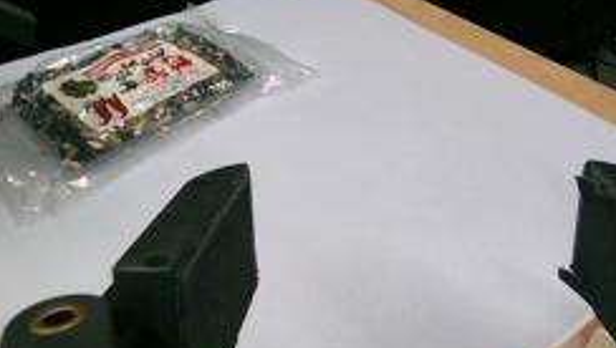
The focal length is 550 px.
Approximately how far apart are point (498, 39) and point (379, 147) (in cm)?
24.9

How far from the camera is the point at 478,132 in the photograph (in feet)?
1.424

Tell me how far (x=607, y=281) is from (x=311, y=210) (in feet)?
1.001

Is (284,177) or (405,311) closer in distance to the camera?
(405,311)

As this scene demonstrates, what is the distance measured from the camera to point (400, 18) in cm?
59.1

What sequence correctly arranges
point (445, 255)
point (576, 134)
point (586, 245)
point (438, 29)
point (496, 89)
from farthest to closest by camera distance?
point (438, 29), point (496, 89), point (576, 134), point (445, 255), point (586, 245)

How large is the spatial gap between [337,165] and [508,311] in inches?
6.65

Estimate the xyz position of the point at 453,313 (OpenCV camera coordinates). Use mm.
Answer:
(84, 81, 312)

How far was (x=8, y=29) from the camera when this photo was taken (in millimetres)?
414

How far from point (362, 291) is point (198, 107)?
0.745 feet

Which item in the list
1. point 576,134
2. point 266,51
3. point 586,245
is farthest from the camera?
point 266,51

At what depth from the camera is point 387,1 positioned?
66.7 centimetres

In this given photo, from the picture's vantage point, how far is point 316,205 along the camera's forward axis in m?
0.389

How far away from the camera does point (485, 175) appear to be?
39.5 centimetres

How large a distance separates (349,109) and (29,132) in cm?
26.0

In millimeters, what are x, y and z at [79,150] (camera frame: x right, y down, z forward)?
(-173, -19, 442)

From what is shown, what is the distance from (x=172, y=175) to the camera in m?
0.427

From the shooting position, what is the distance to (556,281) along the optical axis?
1.052 feet

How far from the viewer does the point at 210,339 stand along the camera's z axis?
0.077 m

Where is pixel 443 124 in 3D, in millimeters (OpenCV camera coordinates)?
(112, -41, 446)

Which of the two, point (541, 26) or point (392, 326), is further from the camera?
point (541, 26)

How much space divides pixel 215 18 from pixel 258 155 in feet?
0.814

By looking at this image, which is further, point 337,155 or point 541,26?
point 541,26
